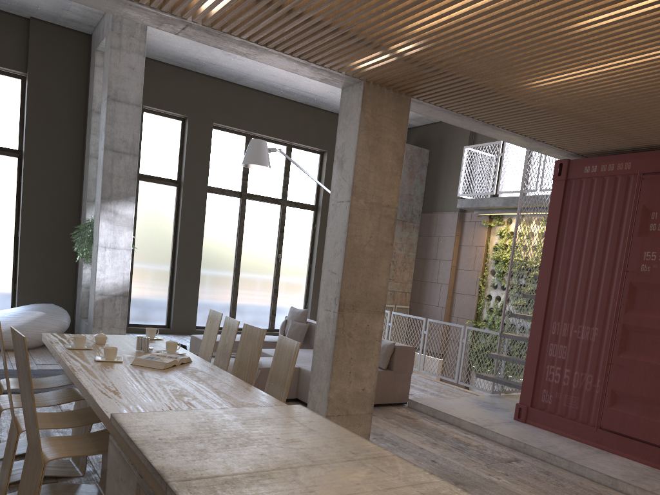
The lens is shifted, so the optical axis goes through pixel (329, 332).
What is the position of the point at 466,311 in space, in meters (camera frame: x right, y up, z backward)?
(2.83, 0.44, -11.74)

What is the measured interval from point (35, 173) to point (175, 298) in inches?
130

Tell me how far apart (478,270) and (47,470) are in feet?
30.5

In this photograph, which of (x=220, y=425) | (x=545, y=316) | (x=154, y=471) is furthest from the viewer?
(x=545, y=316)

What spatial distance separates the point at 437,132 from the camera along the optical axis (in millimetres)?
12461

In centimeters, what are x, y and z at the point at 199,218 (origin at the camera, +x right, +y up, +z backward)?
(-262, 230, -1135)

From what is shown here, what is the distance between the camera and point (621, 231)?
589 cm

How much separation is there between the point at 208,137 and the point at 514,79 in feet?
26.5

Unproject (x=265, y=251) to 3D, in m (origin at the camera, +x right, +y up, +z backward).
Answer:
(-1.42, 1.80, -12.48)

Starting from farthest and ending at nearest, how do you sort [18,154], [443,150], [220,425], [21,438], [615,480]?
[443,150] > [18,154] > [615,480] > [21,438] > [220,425]

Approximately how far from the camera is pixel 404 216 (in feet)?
41.2

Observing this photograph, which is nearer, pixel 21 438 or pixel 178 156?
pixel 21 438

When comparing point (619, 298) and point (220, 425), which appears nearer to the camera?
point (220, 425)

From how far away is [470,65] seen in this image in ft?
13.6

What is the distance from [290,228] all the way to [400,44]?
8.93 m

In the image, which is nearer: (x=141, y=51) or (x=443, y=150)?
(x=141, y=51)

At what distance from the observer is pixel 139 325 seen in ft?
36.7

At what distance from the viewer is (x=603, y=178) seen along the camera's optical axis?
607 cm

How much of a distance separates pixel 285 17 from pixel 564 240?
418 centimetres

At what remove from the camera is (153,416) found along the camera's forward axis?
104 inches

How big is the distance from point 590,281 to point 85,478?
530 centimetres

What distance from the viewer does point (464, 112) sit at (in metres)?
5.28

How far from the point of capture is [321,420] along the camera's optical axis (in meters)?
2.87
